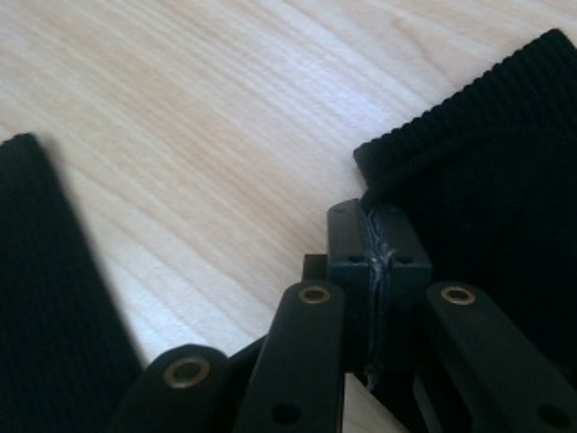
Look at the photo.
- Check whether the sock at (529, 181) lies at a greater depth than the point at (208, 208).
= No.
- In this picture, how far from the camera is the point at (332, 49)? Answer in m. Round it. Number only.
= 0.13
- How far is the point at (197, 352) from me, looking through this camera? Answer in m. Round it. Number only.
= 0.06
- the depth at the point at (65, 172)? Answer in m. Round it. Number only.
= 0.14
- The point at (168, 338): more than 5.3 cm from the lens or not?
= Yes.
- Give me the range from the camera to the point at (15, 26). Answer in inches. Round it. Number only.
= 6
